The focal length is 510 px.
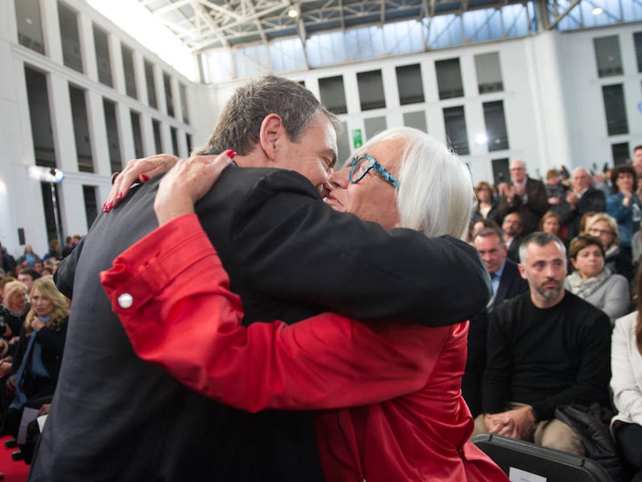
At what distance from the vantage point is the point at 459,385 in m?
1.49

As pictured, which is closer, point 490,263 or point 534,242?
point 534,242

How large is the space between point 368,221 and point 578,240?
419 cm

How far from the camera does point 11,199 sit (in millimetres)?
13566

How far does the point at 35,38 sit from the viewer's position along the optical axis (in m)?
15.7

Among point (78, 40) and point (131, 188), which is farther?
point (78, 40)

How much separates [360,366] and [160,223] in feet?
1.72

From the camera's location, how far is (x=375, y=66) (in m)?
25.4

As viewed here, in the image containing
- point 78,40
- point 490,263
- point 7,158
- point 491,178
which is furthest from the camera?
point 491,178

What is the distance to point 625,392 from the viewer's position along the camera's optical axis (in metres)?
3.07

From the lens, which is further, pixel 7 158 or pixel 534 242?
pixel 7 158

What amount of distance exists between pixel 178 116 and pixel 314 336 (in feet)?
82.9

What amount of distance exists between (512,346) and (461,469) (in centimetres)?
240

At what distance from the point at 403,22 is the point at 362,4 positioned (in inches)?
108

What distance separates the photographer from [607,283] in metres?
4.42

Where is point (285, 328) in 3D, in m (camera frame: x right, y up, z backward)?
(-0.08, -0.19, -1.09)

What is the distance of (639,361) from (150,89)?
2275 centimetres

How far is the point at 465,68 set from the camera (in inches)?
974

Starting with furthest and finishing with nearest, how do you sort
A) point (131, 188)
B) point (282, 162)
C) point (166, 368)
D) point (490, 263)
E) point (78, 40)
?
point (78, 40) > point (490, 263) > point (282, 162) > point (131, 188) > point (166, 368)

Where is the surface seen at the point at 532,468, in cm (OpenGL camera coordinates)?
(88, -94, -212)

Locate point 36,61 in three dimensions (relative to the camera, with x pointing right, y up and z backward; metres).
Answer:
(-8.45, 5.33, -15.22)

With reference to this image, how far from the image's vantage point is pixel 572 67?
77.7 feet

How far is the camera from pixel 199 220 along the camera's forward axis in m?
1.11
